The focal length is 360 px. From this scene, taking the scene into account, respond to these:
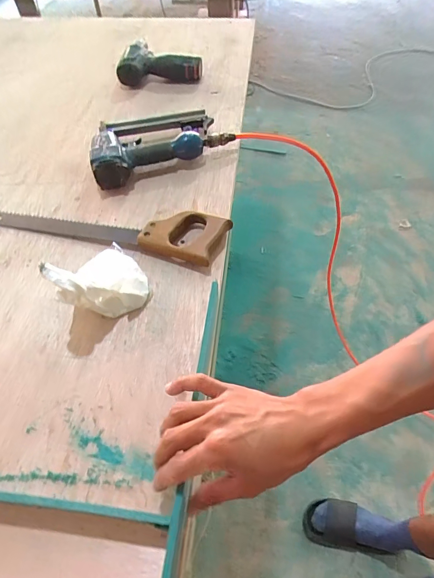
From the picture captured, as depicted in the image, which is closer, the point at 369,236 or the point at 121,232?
the point at 121,232

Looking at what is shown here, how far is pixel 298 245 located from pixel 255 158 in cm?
65.0

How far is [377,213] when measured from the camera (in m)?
1.66

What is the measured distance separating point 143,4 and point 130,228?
8.171 ft

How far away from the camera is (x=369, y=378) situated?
318mm

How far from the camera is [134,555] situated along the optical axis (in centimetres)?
31.6

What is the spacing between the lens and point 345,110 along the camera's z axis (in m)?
2.16

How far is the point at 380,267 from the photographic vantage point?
4.947ft

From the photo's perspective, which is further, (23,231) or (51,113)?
(51,113)

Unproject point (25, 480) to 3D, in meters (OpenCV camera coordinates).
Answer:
(-0.196, 0.196, 0.368)

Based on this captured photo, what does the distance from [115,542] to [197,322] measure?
0.24 metres

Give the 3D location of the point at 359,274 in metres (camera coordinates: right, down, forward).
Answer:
(0.585, -0.058, 1.477)

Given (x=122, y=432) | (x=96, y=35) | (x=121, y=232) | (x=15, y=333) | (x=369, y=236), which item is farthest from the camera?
(x=369, y=236)

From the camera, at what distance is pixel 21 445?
0.39 metres

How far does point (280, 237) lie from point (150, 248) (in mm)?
1192

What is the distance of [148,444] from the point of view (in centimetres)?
38.8

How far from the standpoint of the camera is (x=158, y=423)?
39.8cm

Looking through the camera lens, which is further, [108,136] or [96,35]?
[96,35]

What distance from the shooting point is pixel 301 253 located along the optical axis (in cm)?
157.0

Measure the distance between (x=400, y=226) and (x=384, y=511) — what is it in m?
1.11

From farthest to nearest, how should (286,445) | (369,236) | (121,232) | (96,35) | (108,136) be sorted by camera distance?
(369,236), (96,35), (108,136), (121,232), (286,445)

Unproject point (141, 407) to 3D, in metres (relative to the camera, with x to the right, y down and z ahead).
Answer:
(-0.086, 0.134, 0.408)

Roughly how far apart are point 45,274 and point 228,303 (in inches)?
40.56
